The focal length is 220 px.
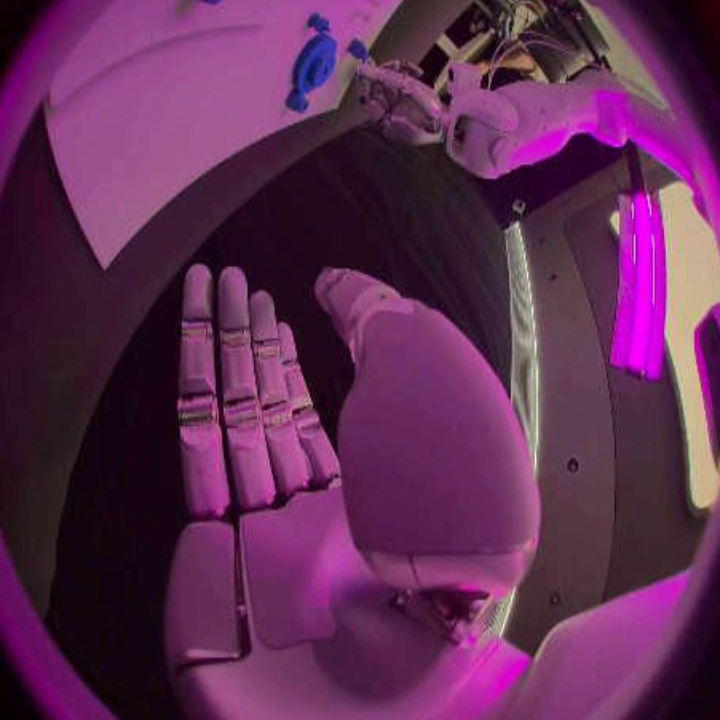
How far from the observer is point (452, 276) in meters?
1.14

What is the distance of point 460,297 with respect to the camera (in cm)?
114.1

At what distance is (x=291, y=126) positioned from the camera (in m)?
0.22

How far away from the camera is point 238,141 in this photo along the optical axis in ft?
0.50

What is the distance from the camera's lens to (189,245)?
0.19 meters

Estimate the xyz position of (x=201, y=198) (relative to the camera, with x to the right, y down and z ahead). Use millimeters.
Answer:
(-165, -138, 164)

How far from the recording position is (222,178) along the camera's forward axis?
0.17m

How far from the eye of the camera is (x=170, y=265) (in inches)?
6.94

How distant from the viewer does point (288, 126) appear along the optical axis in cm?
20.9

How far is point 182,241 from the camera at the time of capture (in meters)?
0.18
